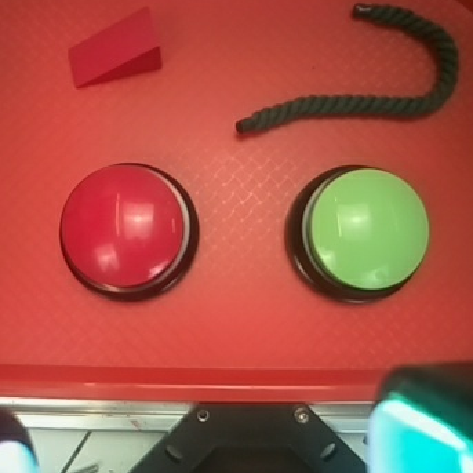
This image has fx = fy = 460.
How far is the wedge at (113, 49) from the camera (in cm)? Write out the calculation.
Actual size ≈ 3.3 cm
Endpoints: (108, 27), (120, 78)
Size in the image = √((120 − 108)² + (78 − 27)²) = 52 px
Depth = focal length × actual size / size in the image = 460 × 3.3 / 52 = 29.2 cm
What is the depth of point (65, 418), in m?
0.292
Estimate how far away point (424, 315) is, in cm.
30.2
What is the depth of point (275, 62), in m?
0.308
